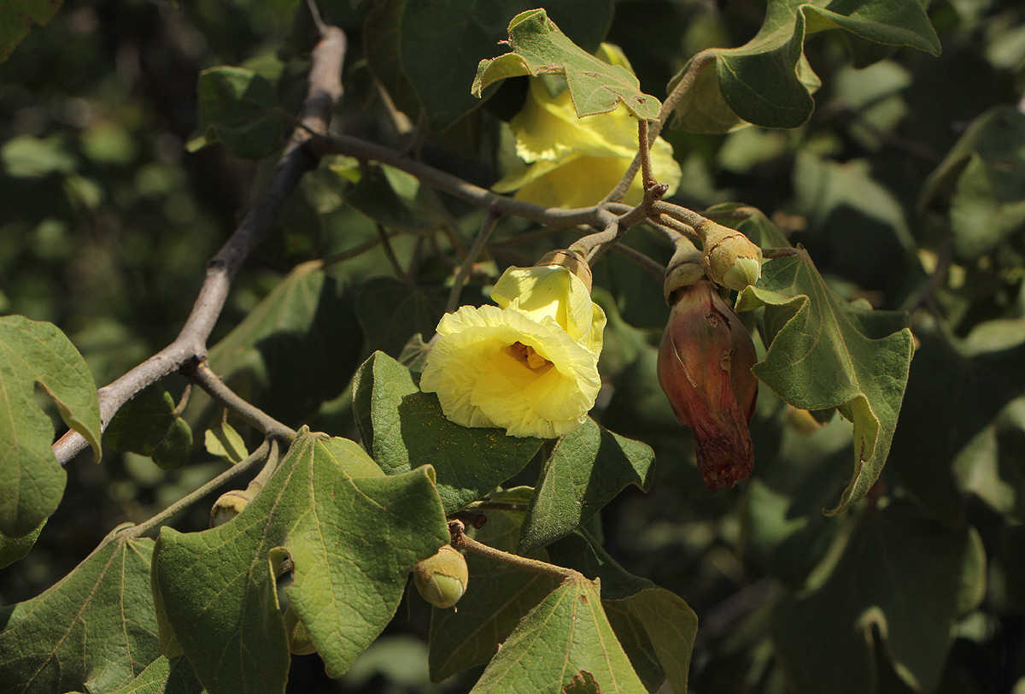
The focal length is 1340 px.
- What's the distance to the tree branch at column 237, row 242 from the camera position?
- 39.3cm.
- Before the grasp: does the yellow flower at column 578, row 149 fit within a 9cm grip aperture? (Y/N)
- Y.
- How long is the plant stem at column 200, row 492 physically?
- 4.2cm.
- Please report the distance between the lens and the yellow flower at column 578, row 149.
- 36.4cm.
- Find the true width of the tree branch at column 237, row 242.
- 0.7cm.
